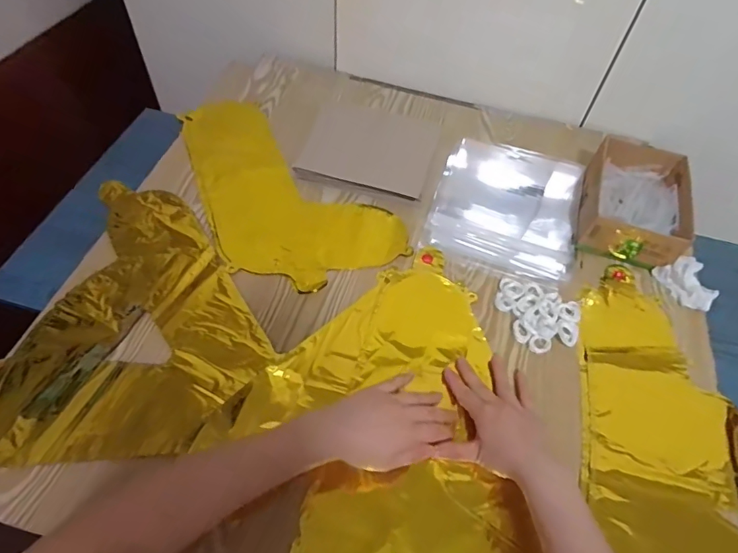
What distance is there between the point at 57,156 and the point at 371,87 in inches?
28.47

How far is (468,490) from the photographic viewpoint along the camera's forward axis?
489mm

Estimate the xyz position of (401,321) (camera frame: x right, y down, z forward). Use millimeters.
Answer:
(40, 55, 589)

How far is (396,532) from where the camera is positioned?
46.2 centimetres

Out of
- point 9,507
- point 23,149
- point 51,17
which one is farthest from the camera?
point 51,17

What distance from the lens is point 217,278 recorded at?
60.5cm

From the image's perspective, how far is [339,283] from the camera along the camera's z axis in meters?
0.62

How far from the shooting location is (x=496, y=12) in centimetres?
74.9

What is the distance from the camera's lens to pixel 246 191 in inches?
27.51

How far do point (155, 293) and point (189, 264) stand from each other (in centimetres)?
5.7

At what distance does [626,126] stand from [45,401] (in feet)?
3.11

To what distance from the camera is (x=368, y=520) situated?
1.531 ft

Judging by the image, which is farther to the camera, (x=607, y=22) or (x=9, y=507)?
(x=607, y=22)

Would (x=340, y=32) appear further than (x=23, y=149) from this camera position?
No

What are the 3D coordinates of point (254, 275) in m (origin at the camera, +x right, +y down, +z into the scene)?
(-0.147, -0.001, 0.613)

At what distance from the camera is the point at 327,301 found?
0.60 m

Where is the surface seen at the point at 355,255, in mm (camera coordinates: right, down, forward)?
(-18, -29, 639)

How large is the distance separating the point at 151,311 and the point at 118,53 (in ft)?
2.58

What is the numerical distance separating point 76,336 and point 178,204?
0.22 meters

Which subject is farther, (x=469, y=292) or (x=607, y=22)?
(x=607, y=22)

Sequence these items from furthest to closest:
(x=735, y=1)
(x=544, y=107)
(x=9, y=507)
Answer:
(x=544, y=107), (x=735, y=1), (x=9, y=507)

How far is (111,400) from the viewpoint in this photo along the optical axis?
19.97 inches

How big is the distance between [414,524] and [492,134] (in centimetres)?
62.8
